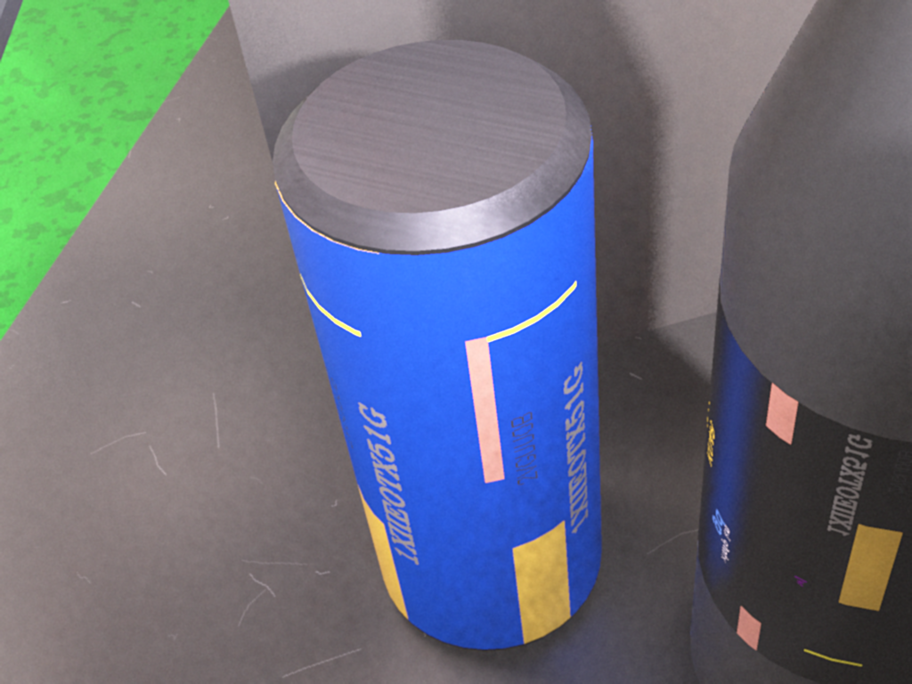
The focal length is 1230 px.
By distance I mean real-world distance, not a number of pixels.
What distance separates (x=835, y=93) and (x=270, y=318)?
235mm

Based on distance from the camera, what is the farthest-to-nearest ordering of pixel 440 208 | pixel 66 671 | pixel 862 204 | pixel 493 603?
pixel 66 671, pixel 493 603, pixel 440 208, pixel 862 204

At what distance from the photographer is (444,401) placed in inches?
8.37

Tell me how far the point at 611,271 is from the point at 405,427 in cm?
11.9

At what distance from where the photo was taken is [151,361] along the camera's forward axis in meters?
0.356

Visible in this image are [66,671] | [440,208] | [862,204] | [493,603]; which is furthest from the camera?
[66,671]

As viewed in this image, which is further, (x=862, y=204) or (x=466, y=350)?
(x=466, y=350)

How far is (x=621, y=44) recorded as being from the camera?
0.892 feet

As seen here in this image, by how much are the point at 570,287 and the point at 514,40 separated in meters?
0.079

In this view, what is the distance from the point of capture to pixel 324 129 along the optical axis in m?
0.202

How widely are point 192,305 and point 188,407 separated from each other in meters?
0.040

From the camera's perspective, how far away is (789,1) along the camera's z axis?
0.905ft

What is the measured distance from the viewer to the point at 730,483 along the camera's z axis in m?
0.210

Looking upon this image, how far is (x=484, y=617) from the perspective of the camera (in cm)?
26.8

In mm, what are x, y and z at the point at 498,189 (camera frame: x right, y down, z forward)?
(6, -23, 188)

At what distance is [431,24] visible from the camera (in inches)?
10.06

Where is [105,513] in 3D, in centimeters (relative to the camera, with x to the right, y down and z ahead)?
(-9.1, 4.5, 32.1)

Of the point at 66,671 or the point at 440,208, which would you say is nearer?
the point at 440,208

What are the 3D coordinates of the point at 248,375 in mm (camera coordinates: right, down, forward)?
(-59, 9, 348)

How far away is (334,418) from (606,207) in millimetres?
93

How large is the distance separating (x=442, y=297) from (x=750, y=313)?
1.87 inches

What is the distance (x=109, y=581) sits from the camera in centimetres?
30.7
